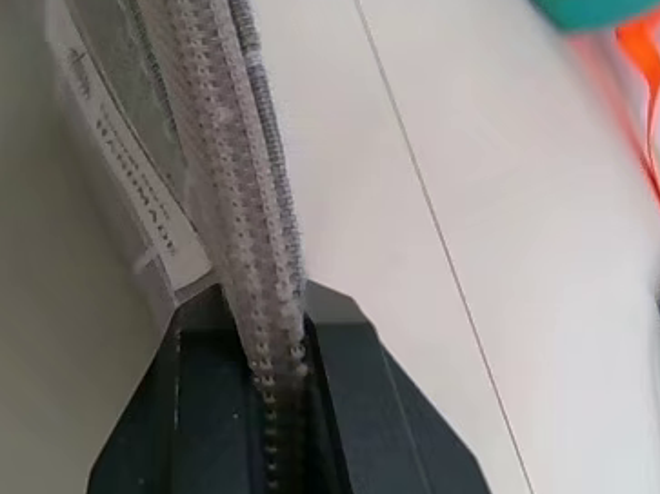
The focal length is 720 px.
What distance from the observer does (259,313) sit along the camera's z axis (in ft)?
0.225

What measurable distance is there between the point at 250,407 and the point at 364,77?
264 millimetres

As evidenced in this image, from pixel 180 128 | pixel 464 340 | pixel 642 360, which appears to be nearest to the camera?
pixel 180 128

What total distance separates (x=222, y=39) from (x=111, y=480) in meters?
0.040

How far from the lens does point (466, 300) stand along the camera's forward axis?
29.0 cm

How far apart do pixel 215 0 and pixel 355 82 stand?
0.814ft

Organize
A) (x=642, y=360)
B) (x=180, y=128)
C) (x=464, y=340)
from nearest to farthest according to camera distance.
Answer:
1. (x=180, y=128)
2. (x=464, y=340)
3. (x=642, y=360)

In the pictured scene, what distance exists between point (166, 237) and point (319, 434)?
48 millimetres

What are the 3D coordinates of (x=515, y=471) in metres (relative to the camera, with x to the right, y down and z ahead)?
(0.063, 0.078, 0.260)

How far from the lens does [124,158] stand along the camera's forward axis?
119mm

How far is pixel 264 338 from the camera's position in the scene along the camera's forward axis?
0.226 feet

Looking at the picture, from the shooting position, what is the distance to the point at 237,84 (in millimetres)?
64

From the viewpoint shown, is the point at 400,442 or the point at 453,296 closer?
the point at 400,442

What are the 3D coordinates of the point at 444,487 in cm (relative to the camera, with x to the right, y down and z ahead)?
(1.0, 2.1, 6.5)

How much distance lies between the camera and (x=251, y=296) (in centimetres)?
6.9

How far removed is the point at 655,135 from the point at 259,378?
0.618 metres

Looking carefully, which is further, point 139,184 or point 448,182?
point 448,182

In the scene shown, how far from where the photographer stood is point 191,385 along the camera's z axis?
64 mm

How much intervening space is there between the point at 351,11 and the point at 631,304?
0.712 feet

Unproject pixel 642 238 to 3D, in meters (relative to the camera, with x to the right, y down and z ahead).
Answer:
(0.191, -0.005, 0.474)

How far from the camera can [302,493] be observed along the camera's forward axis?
0.224ft

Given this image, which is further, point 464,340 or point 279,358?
point 464,340

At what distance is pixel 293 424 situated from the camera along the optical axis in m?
0.069
